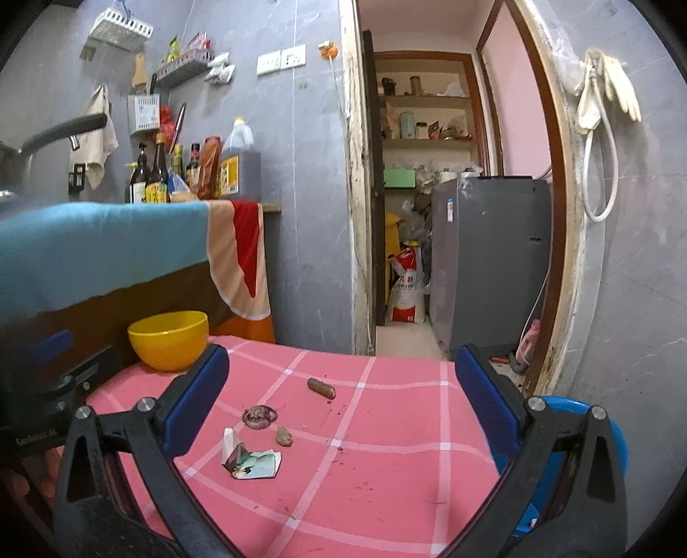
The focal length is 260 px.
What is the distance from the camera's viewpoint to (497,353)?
1.05 m

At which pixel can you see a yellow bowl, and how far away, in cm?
[168,339], 28.4 cm

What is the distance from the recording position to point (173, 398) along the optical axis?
0.07 meters

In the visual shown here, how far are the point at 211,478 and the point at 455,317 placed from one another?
1089 mm

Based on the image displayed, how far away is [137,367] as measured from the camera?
297 millimetres

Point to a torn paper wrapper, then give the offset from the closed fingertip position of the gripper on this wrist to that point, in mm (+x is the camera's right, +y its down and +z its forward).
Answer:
(251, 460), offset (-80, 134, 55)

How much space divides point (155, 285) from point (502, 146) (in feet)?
6.38

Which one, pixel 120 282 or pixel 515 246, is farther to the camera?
pixel 515 246

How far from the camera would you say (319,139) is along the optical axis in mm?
671

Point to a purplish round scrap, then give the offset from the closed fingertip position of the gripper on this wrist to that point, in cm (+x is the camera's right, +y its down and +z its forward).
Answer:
(259, 416), offset (-8.4, 11.4, 10.8)

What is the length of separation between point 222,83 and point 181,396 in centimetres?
98.2

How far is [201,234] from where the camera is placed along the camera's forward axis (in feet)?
1.40

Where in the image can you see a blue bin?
(618, 449)

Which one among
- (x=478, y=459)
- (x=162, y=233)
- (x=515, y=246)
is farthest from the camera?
(x=515, y=246)

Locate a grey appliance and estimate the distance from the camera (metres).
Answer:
[490, 258], 0.968 metres

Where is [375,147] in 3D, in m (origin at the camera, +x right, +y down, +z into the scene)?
(0.216, -0.727, 1.400)

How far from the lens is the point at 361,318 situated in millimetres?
772

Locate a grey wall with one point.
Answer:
(636, 266)

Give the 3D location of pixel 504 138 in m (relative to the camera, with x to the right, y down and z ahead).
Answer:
(1.092, -0.882, 1.319)

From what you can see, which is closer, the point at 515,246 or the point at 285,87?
the point at 285,87

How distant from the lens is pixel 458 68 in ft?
4.89

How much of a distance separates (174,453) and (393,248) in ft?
5.30

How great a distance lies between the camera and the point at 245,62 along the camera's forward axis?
2.116 ft
